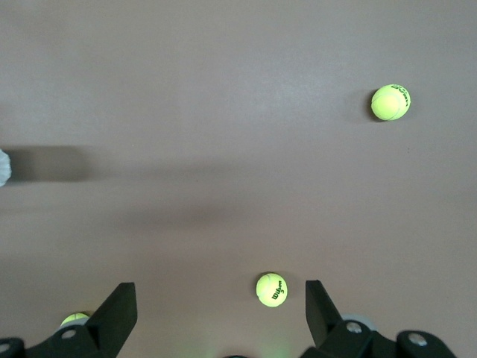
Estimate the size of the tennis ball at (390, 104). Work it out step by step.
Actual size ≈ 6.7 cm
Opposite edges: (390, 84), (390, 120)
Apparent size = 120 - 84 = 36 px
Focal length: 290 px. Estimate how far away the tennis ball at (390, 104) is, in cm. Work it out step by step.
Distance from the camera = focal length * actual size / apparent size = 290 * 6.7 / 36 = 54.0 cm
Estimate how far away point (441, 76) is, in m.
0.57
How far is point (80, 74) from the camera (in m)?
0.58
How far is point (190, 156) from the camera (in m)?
0.61
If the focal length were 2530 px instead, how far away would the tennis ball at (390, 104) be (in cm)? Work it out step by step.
Distance from the camera = focal length * actual size / apparent size = 2530 * 6.7 / 36 = 470.9 cm
